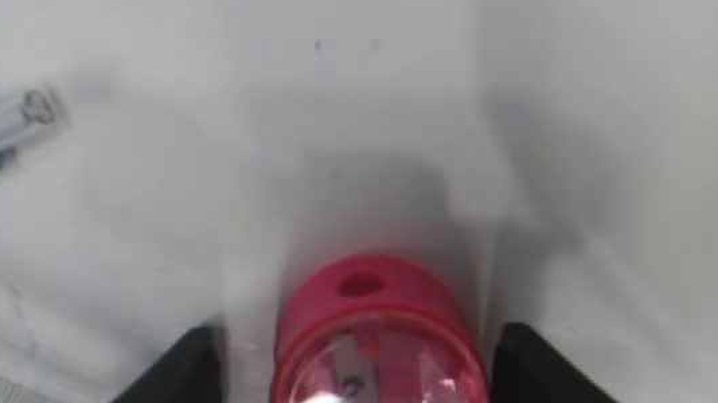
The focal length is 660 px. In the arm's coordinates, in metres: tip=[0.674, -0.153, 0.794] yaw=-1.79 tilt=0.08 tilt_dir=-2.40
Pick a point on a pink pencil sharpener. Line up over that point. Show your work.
Pink pencil sharpener: pixel (379, 400)
Going straight down, the gripper lands at: (353, 345)
Error right in the image: about 0.002 m
Error up in the image: about 0.007 m (measured parallel to the ground, though from here the point appears below the landing spot)
Image right, in the arm's axes = (cos(yaw), sin(yaw)) = (cos(-1.79), sin(-1.79)) = (-0.217, -0.976)
Image up, in the arm's axes = (-sin(yaw), cos(yaw)) = (0.976, -0.217)
Move = error right * image right + error up * image up = 0.002 * (-0.217, -0.976) + 0.007 * (0.976, -0.217) = (0.006, -0.003) m
Target = tip + move = (0.674, -0.153) + (0.006, -0.003) = (0.680, -0.156) m
Distance to move = sqrt(0.006^2 + (-0.003)^2) = 0.007 m
Lined up already (within 0.02 m)? 0.007 < 0.02, so yes
